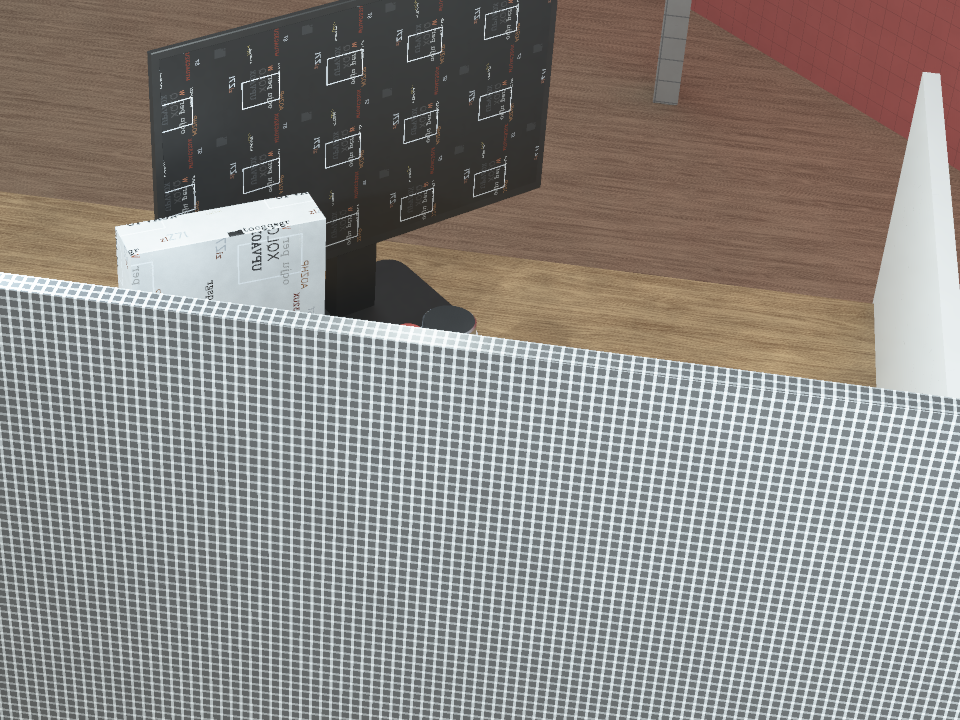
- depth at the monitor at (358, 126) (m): 2.2
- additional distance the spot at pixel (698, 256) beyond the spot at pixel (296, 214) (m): 2.2
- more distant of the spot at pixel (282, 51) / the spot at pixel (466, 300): spot at pixel (466, 300)
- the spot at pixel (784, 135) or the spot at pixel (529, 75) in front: spot at pixel (529, 75)
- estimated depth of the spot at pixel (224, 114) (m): 2.1
